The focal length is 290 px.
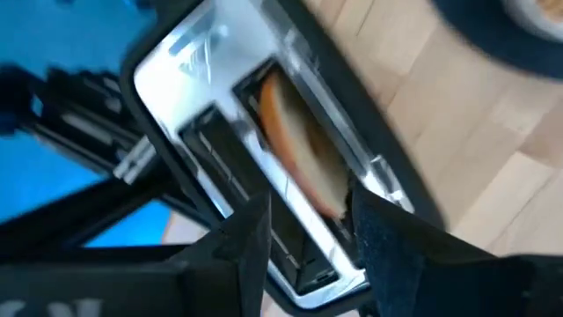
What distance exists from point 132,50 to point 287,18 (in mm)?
101

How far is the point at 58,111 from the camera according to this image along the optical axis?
0.410 metres

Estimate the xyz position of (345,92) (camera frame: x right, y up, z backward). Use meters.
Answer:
(0.038, 0.038, -0.162)

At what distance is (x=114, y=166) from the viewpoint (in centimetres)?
40.4

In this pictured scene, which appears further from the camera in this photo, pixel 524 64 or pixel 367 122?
pixel 524 64

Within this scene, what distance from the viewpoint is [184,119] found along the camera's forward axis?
0.183 meters

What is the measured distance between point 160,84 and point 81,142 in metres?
0.322

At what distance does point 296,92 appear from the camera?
16.6cm

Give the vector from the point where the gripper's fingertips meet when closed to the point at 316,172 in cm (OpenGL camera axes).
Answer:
(1.1, 1.0, -6.2)

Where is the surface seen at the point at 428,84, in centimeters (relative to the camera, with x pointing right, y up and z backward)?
(16.1, 8.1, -30.8)

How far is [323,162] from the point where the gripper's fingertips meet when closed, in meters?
0.065

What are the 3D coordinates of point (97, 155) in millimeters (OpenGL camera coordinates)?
(-267, 4, -416)

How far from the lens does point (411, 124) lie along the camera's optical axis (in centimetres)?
32.2

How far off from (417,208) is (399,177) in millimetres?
22

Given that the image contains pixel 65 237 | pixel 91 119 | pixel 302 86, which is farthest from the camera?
pixel 91 119

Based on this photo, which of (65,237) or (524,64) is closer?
(65,237)

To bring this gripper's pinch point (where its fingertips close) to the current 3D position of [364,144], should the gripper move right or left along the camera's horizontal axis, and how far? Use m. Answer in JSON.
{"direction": "right", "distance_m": 0.039}

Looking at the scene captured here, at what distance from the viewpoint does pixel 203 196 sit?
0.638ft

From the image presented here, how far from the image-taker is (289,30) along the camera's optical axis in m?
0.160

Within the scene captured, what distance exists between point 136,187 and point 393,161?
0.249m

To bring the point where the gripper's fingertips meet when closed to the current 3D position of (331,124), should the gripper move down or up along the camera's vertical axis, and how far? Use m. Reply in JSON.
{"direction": "up", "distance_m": 0.039}

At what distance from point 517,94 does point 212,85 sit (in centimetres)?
31.0

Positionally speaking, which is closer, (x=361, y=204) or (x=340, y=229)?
(x=361, y=204)

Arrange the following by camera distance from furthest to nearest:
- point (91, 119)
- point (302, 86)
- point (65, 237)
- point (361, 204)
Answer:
point (91, 119) > point (65, 237) > point (302, 86) > point (361, 204)

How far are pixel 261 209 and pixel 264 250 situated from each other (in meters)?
0.016

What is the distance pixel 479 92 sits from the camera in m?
0.299

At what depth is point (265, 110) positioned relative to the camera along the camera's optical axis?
0.558 ft
